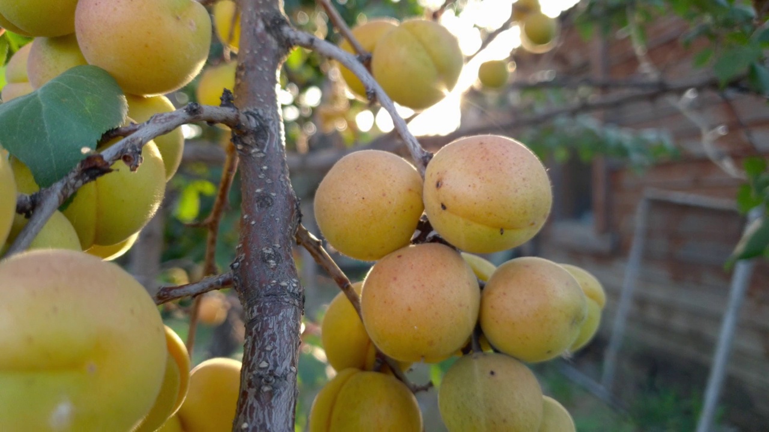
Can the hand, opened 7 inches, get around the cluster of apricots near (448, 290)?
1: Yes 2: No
1
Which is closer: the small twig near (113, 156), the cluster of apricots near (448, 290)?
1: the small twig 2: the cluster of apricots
1
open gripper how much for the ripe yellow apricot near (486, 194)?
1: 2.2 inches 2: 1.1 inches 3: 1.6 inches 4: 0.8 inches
3
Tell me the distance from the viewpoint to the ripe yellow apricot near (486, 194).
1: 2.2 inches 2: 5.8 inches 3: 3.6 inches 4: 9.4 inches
4
